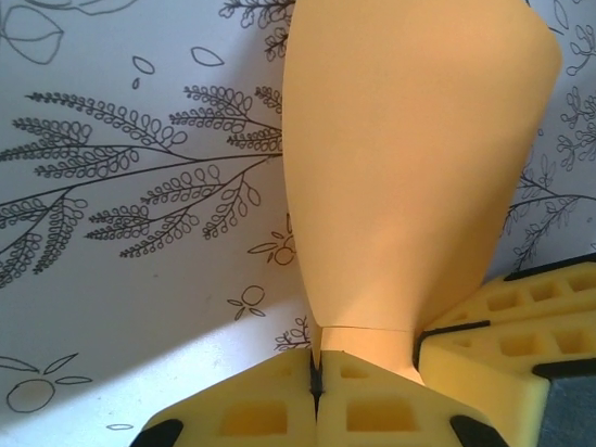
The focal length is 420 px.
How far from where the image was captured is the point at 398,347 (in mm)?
128

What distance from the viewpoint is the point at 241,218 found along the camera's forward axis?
103mm

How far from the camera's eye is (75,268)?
8.9 cm

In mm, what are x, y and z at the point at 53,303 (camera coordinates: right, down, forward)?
(-51, 17, 89)

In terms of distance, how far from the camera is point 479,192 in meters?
0.131

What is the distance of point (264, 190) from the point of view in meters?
0.104

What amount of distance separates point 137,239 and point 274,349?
48 millimetres

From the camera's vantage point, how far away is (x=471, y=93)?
12.0 centimetres

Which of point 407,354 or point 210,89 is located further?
point 407,354

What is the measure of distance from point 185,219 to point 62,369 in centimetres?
4.2

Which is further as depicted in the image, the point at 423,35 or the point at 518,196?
the point at 518,196

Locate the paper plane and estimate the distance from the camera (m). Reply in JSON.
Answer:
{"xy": [413, 151], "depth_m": 0.115}

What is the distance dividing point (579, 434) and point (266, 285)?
82 mm

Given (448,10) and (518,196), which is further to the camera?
(518,196)

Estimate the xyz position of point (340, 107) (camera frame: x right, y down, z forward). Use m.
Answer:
(0.010, -0.028, 0.103)

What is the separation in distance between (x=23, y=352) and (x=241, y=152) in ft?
0.205

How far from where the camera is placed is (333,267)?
11.3cm

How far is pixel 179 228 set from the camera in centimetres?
9.7
